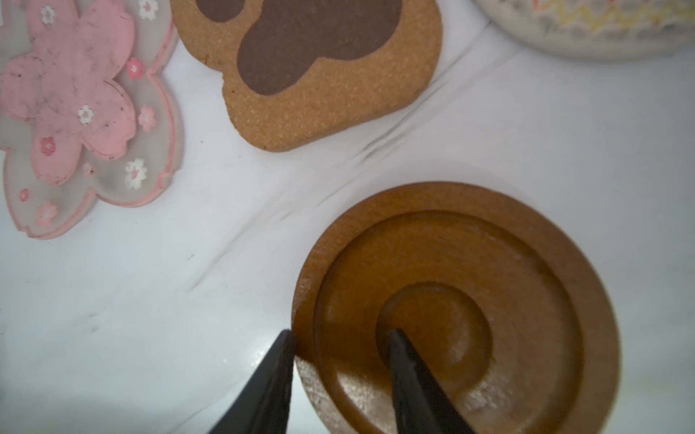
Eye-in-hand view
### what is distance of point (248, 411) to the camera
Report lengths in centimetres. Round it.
~6 centimetres.

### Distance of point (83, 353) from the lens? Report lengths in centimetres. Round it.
~14 centimetres.

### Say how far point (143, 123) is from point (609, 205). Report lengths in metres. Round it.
~0.20 metres.

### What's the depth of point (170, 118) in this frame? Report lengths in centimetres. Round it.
~12 centimetres.

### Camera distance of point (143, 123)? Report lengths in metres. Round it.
~0.12 metres.

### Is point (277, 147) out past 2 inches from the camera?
Yes.

